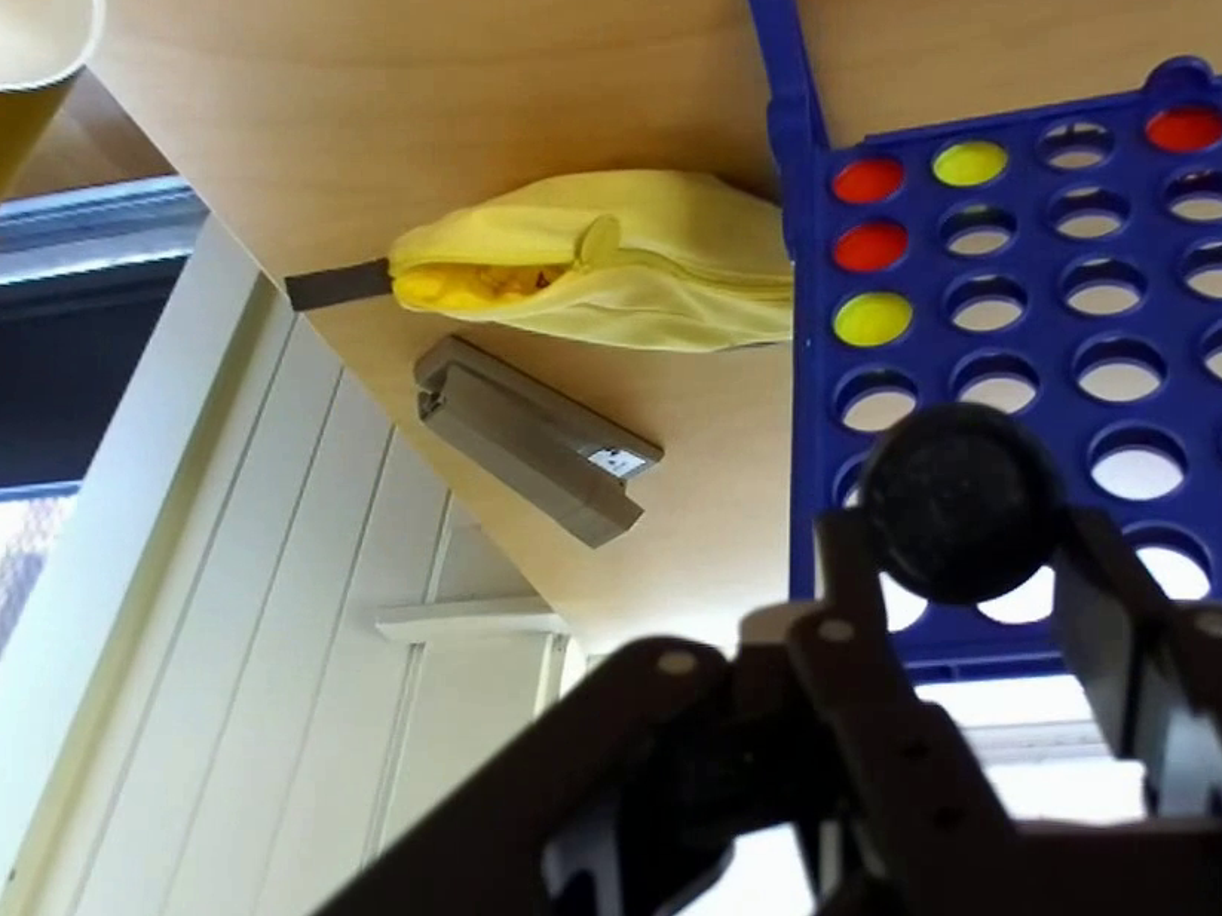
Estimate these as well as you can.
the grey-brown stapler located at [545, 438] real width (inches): 2
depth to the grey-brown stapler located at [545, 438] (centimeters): 57
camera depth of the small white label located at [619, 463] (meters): 0.61
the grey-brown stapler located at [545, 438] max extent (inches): 5
